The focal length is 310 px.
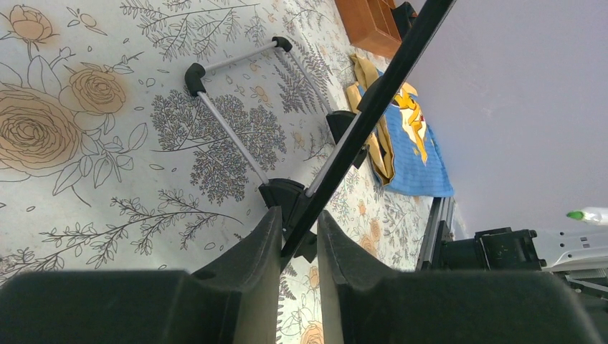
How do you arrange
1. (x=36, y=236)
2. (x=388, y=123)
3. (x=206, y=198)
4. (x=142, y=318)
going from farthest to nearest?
(x=388, y=123) → (x=206, y=198) → (x=36, y=236) → (x=142, y=318)

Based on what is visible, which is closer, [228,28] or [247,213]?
[247,213]

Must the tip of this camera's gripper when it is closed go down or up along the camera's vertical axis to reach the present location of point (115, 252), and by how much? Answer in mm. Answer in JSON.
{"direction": "down", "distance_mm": 20}

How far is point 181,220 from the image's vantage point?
187mm

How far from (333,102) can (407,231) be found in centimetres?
24.3

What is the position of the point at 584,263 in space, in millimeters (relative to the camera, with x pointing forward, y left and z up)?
(487, -446, -140)

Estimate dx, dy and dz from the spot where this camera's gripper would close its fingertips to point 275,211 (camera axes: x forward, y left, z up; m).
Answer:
(-0.014, 0.011, 0.003)

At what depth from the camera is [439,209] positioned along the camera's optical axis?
0.686m

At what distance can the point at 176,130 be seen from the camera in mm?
202

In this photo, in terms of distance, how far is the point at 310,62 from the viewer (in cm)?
38.7

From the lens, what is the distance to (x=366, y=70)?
1.600 feet

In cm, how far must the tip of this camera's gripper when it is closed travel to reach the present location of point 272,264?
5.7

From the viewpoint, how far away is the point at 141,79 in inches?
7.57

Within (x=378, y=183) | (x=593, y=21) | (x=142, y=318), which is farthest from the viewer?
(x=593, y=21)

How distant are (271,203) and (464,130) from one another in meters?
0.714

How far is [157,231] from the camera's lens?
173 millimetres

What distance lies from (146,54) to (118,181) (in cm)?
9.0

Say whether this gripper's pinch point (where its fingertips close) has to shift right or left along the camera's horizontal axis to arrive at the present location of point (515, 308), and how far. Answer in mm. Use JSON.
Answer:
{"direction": "right", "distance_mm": 24}

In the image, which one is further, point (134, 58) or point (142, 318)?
point (134, 58)

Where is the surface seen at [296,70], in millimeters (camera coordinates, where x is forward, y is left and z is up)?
(352, 10, 120)

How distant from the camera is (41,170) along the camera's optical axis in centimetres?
13.9

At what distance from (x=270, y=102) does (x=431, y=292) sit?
0.914 feet

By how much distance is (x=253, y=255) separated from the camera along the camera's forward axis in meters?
0.087

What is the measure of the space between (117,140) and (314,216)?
4.88 inches

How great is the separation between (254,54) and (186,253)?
0.198 m

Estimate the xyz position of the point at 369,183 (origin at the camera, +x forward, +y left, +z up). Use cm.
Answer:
(43.0, -8.9, -1.1)

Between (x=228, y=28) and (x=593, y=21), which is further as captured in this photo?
(x=593, y=21)
